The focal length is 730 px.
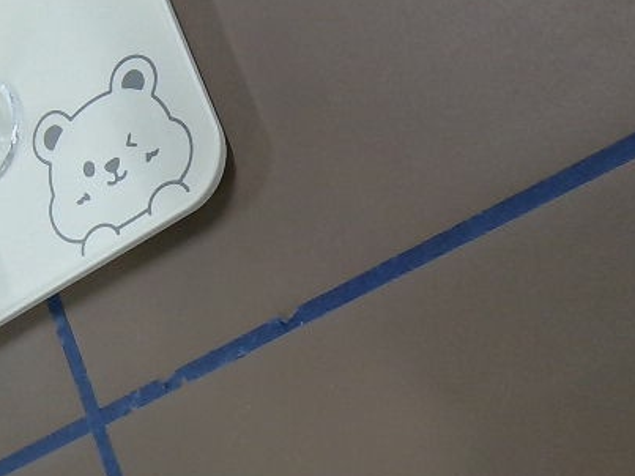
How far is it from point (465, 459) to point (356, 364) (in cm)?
6.7

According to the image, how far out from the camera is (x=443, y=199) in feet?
1.126

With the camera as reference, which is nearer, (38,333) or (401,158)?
(401,158)

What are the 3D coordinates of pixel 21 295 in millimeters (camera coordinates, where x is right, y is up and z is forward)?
(-175, -34, 436)

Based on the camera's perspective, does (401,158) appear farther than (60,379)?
No

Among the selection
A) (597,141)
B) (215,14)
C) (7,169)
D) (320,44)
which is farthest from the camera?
(7,169)

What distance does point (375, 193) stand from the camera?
14.05 inches

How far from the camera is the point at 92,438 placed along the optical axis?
408 millimetres

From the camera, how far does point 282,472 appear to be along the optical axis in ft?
1.180

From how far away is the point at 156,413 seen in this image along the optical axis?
39.3 cm

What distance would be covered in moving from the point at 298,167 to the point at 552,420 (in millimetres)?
173

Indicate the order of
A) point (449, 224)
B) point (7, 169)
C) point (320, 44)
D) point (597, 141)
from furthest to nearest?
1. point (7, 169)
2. point (320, 44)
3. point (449, 224)
4. point (597, 141)

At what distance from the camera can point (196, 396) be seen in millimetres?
384

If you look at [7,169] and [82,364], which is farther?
[7,169]

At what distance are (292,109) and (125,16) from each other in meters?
0.123

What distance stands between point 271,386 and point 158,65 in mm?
189

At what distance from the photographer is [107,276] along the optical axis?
1.362 feet

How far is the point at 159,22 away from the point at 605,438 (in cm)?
31.6

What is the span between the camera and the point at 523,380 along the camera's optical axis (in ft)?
1.046

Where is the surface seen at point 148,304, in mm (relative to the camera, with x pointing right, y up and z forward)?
(-93, -37, 402)

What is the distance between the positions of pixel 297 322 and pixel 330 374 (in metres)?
0.031

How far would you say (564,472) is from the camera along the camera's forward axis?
308 mm

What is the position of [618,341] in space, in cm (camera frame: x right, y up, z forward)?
(12.8, -4.4, 30.5)
